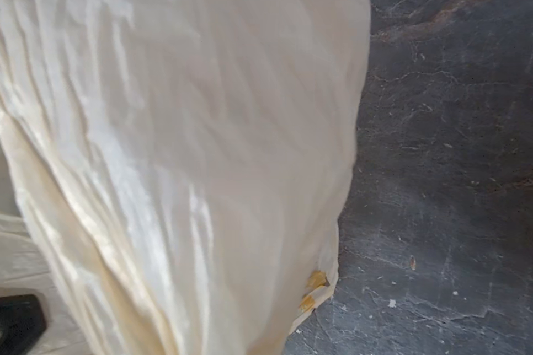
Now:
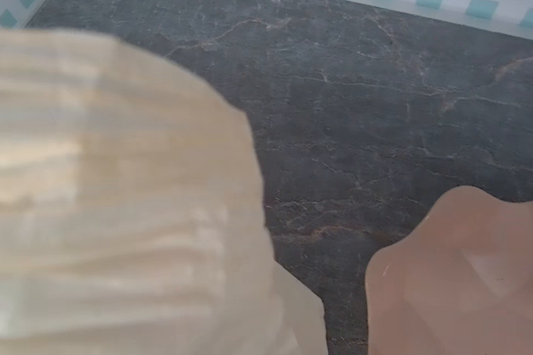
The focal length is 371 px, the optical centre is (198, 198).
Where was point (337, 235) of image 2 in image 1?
[486, 8]
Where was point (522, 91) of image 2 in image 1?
out of view
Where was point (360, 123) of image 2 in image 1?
out of view
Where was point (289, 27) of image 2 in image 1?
out of view
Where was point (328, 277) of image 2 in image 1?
[465, 83]
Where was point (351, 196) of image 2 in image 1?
out of view
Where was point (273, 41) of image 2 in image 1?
out of view
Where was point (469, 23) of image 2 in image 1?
out of view
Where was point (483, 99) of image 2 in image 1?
out of view
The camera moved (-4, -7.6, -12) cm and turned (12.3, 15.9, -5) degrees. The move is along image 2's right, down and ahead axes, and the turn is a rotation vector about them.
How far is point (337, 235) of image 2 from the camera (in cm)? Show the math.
Same point in image 1: (486, 8)
Lens distortion: small, but non-square pixels can throw off triangulation
Depth by eye ~ 39.8 cm
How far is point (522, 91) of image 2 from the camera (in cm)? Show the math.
Same point in image 1: out of view, so can't triangulate
Depth by eye ~ 41.1 cm
